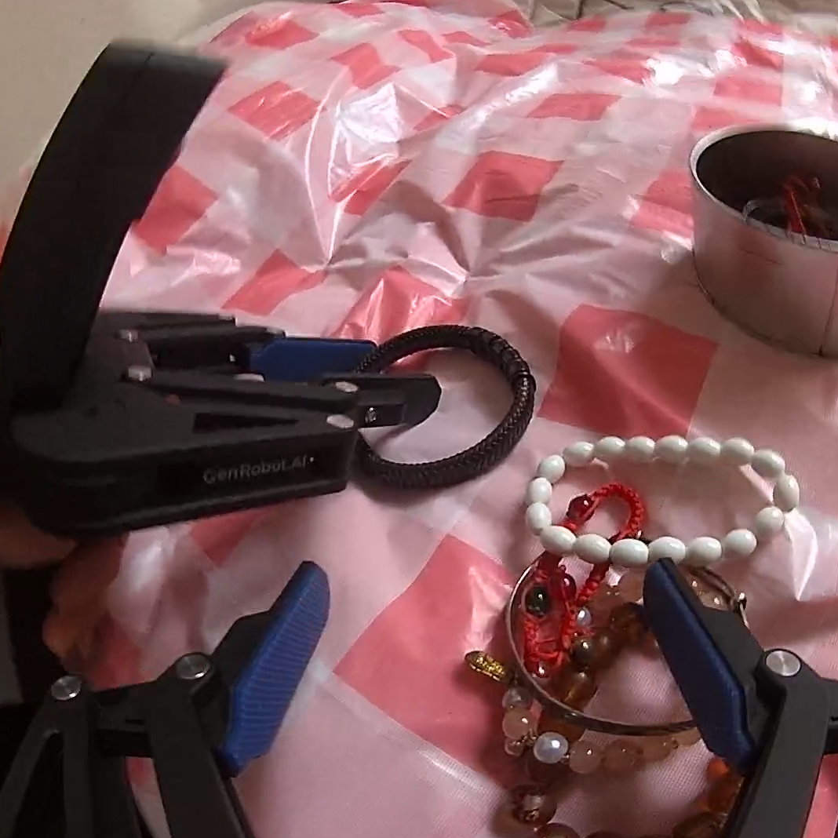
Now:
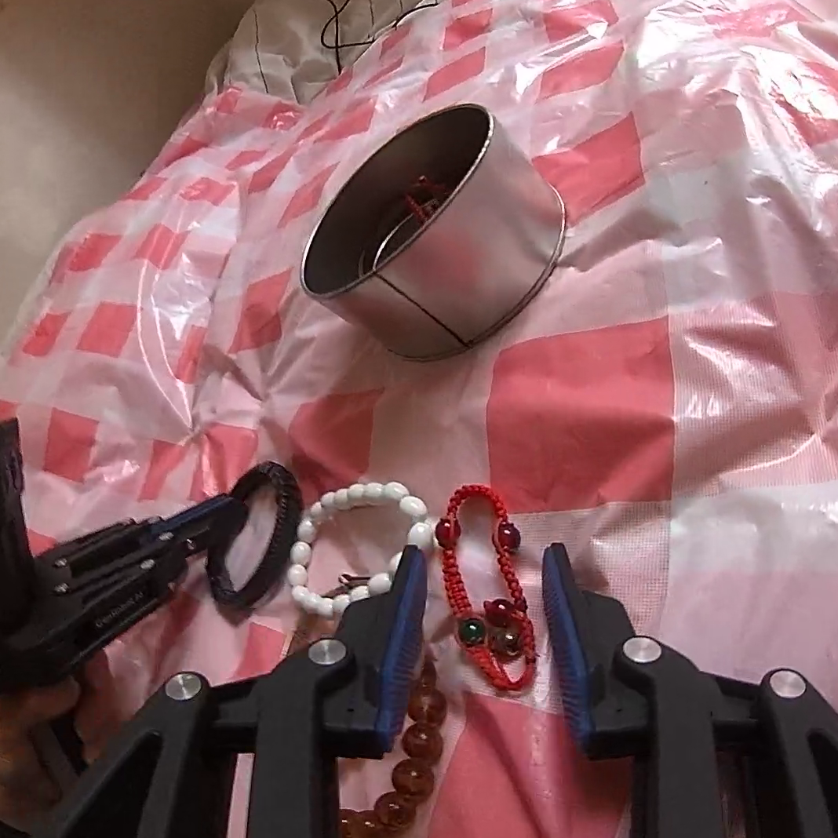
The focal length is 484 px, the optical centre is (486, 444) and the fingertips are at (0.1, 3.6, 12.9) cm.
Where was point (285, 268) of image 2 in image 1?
[549, 158]
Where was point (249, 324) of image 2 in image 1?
[485, 188]
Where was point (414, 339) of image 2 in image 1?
[773, 318]
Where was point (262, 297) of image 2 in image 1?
[512, 170]
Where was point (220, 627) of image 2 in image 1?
[364, 511]
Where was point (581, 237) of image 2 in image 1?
out of view
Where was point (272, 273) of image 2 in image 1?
[527, 154]
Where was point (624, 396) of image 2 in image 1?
out of view
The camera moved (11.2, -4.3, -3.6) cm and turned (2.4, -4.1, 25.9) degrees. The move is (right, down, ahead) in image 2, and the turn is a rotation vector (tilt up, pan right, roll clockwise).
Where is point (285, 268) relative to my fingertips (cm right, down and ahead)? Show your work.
In image 1: (549, 158)
Lens distortion: too large to triangulate
Estimated depth ≈ 28.5 cm
Right of the camera ≈ -13.3 cm
Down from the camera ≈ -11.6 cm
From the fingertips = (right, down, depth) - fingertips = (-13.3, -11.6, 28.5) - (0.1, 3.6, 12.9) = (-13.4, -15.2, 15.6) cm
Would closing now pinch that exact spot? no
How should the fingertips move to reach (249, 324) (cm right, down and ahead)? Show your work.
In image 1: (485, 188)
Lens distortion: too large to triangulate
Estimated depth ≈ 28.8 cm
Right of the camera ≈ -15.8 cm
Down from the camera ≈ -8.0 cm
From the fingertips = (right, down, depth) - fingertips = (-15.8, -8.0, 28.8) - (0.1, 3.6, 12.9) = (-15.9, -11.6, 15.9) cm
Would closing now pinch that exact spot? no
